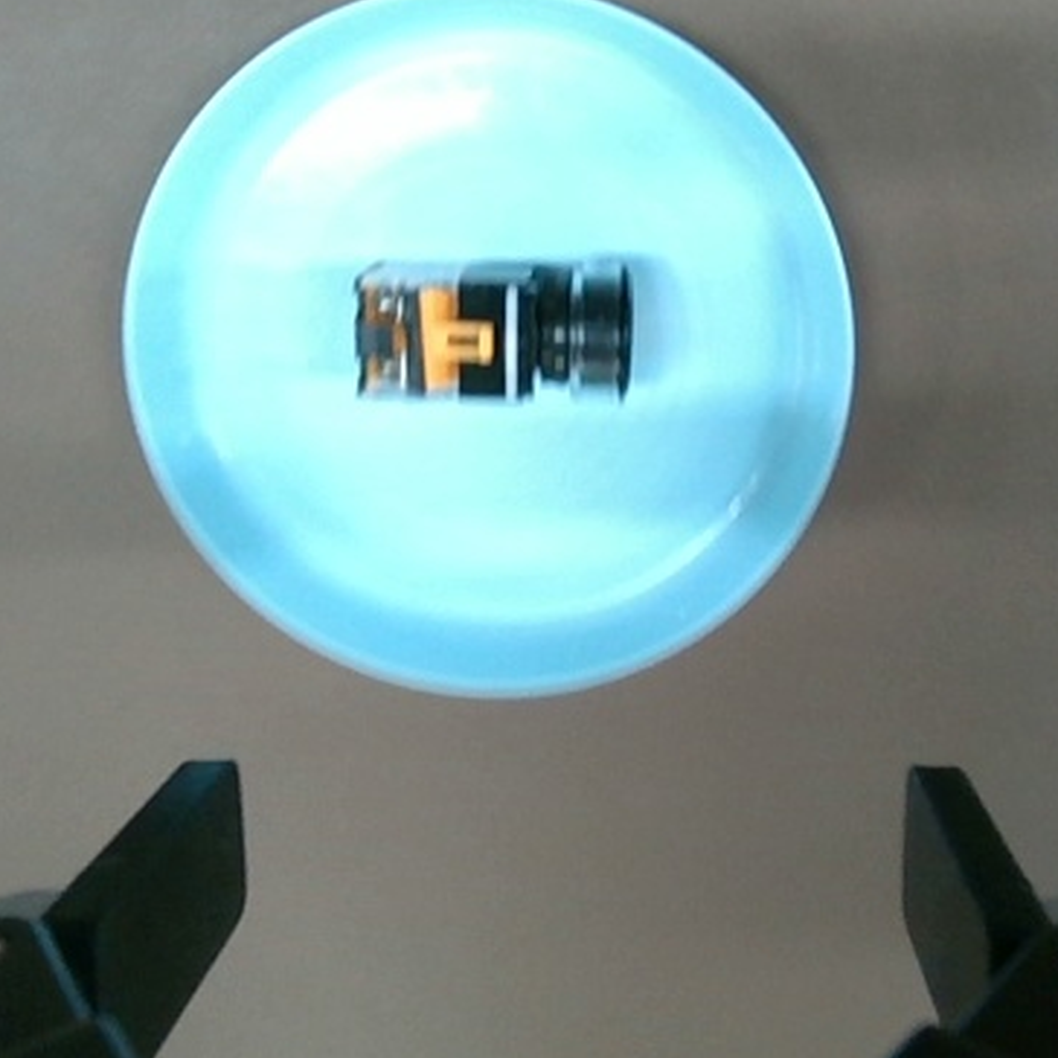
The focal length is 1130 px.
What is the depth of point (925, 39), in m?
0.288
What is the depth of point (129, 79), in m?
0.288
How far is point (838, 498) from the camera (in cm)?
32.0
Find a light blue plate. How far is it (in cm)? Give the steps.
Position in the image: (539, 547)
Edge pixels: (326, 15), (649, 660)
Size in the image = √((649 - 326)² + (660 - 15)²) = 721 px
Actual size ≈ 18.7 cm
Distance from the camera = focal length · actual size / size in the image = 1130 · 18.7 / 721 = 29.3 cm
